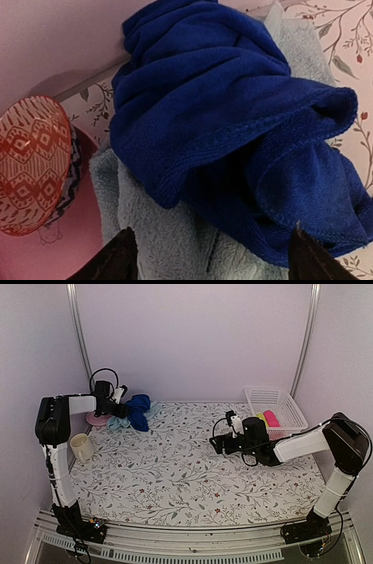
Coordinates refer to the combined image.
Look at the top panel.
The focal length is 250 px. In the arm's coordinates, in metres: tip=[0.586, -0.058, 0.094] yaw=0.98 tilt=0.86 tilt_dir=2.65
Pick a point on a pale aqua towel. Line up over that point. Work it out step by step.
Pale aqua towel: at (160, 237)
Where the gripper would land: (221, 237)
Gap right in the picture ≈ -0.032 m
Gap up in the picture ≈ -0.001 m
Picture right, in the arm's axes = (cos(yaw), sin(yaw)) = (cos(0.98), sin(0.98)) = (0.557, 0.830)
Picture up, in the arm's axes = (-sin(yaw), cos(yaw)) = (-0.830, 0.557)
Move = gap right × picture right + gap up × picture up = -0.032 × (0.557, 0.830) + (-0.001) × (-0.830, 0.557) = (-0.017, -0.027) m
New position = tip + move = (0.586, -0.058) + (-0.017, -0.027) = (0.569, -0.085) m
Distance to move = √((-0.017)² + (-0.027)²) = 0.032 m
Lined up before the move (within 0.02 m)? 0.032 ≥ 0.02, so no
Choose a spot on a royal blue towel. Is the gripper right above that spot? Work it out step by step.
Royal blue towel: at (229, 121)
Where the gripper would land: (221, 237)
Gap right in the picture ≈ 0.007 m
Gap up in the picture ≈ 0.055 m
Picture right, in the arm's axes = (cos(yaw), sin(yaw)) = (cos(0.98), sin(0.98)) = (0.557, 0.830)
Picture up, in the arm's axes = (-sin(yaw), cos(yaw)) = (-0.830, 0.557)
Move = gap right × picture right + gap up × picture up = 0.007 × (0.557, 0.830) + 0.055 × (-0.830, 0.557) = (-0.042, 0.036) m
New position = tip + move = (0.586, -0.058) + (-0.042, 0.036) = (0.544, -0.022) m
Distance to move = √((-0.042)² + 0.036²) = 0.055 m
Lined up (within 0.02 m)? 0.055 ≥ 0.02, so no
